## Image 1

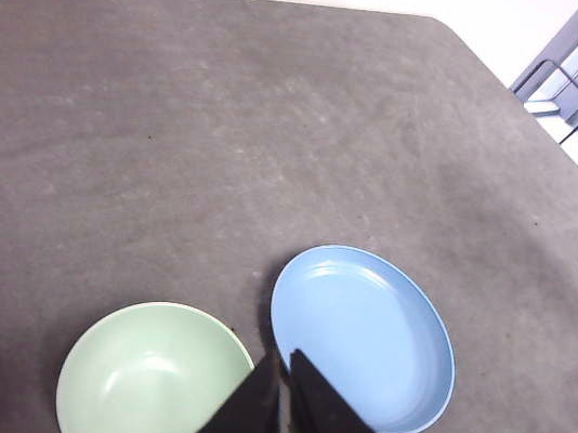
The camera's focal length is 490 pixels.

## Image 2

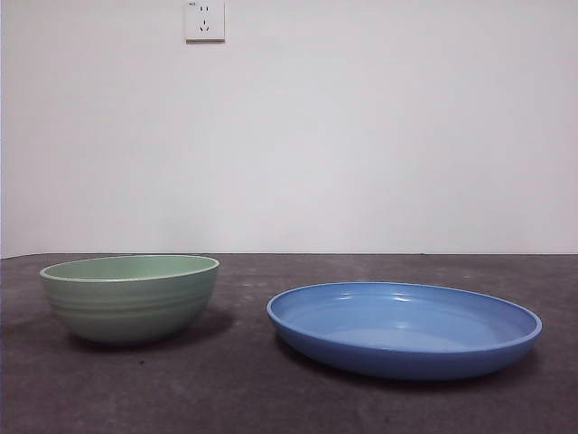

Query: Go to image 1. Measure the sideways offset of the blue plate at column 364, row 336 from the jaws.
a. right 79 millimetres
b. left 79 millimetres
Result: a
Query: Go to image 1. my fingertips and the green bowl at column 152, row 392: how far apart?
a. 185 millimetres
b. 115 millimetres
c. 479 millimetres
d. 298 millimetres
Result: d
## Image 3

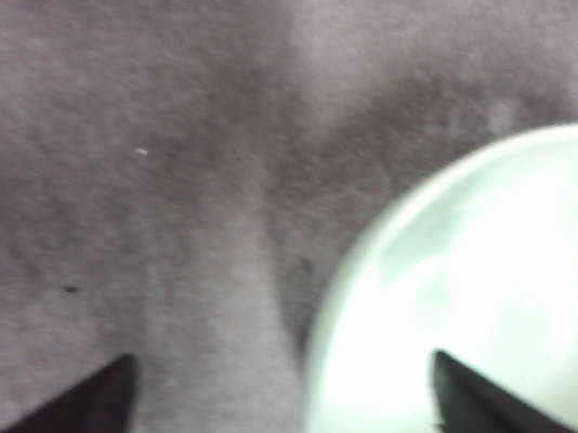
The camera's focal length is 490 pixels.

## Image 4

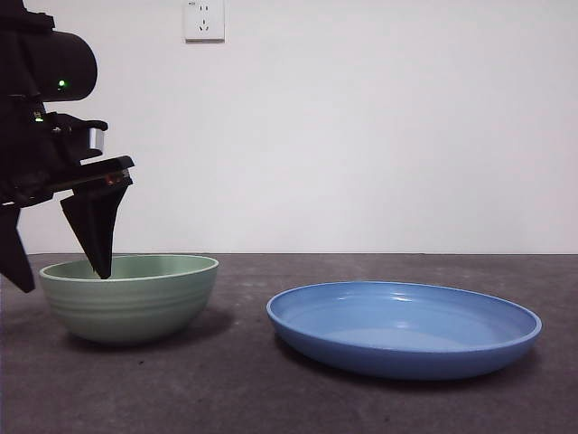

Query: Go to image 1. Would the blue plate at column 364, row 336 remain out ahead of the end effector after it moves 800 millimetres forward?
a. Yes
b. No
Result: b
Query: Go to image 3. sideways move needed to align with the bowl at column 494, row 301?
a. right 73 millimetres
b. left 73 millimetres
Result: a
